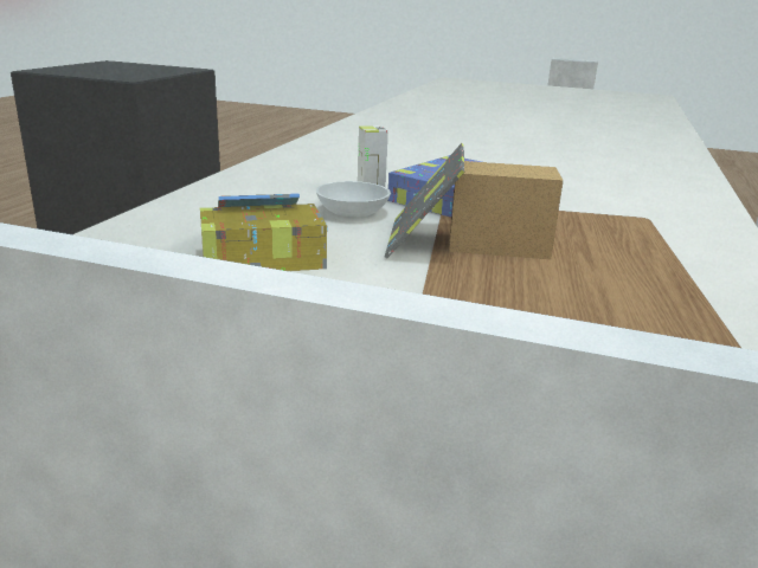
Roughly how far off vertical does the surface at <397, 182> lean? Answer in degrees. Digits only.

0

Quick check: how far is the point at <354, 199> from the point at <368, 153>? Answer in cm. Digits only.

7

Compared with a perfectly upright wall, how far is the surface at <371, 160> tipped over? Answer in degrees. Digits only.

0

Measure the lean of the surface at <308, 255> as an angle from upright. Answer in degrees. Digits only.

0

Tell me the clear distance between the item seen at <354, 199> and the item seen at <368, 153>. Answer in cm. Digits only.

2

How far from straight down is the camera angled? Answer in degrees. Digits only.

66

